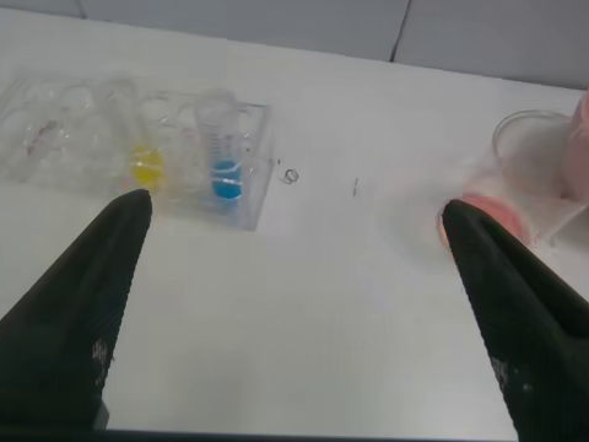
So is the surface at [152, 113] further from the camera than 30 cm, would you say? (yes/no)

Yes

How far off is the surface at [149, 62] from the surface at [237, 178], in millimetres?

They're about 246 mm apart.

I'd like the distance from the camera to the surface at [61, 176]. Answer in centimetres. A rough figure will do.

Roughly 37 cm from the viewpoint.

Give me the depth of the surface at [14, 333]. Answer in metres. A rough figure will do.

Close to 0.07 m.

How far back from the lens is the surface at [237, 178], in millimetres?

The camera is 322 mm from the surface at [237, 178].

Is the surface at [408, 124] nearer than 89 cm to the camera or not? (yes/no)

Yes

